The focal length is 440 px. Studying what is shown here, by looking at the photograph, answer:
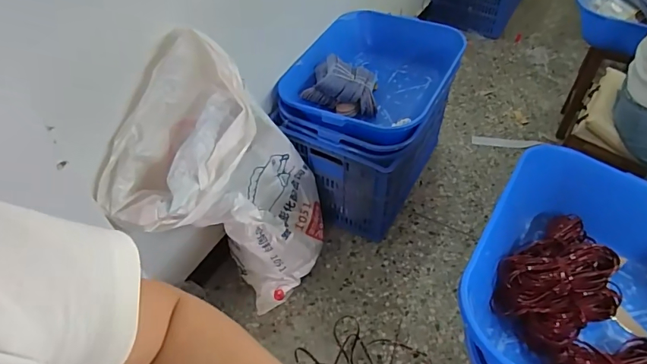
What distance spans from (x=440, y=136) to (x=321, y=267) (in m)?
0.900

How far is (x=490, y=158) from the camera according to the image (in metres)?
1.972

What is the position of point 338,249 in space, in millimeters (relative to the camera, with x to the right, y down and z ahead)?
(59, 251, 1652)

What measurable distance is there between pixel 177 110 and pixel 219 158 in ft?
0.491

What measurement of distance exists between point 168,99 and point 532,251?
0.886 meters

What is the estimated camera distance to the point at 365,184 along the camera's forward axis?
143.4 cm

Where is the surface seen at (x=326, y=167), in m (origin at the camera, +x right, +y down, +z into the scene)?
(0.011, -0.051, 1.504)

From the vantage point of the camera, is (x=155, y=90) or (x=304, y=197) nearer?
(x=155, y=90)

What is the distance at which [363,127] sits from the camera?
135.8 cm

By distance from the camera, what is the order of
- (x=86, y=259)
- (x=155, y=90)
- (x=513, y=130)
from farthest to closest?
(x=513, y=130) → (x=155, y=90) → (x=86, y=259)

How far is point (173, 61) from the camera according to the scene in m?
1.015

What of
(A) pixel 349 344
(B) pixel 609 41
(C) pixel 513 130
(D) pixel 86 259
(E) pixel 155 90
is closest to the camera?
(D) pixel 86 259

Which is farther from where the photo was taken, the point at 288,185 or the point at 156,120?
the point at 288,185

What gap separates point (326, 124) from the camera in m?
1.405

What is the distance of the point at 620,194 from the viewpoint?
0.949 metres

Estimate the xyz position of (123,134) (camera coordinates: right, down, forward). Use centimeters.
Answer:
(-44.0, -10.7, 100.9)

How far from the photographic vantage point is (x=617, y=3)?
173.3cm

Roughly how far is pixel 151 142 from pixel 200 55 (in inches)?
9.18

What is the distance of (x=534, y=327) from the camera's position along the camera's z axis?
759 mm

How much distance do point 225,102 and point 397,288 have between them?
88.5 centimetres

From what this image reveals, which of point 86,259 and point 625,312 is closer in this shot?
point 86,259

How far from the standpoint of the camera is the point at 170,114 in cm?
106.7

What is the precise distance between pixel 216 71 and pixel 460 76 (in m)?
1.790
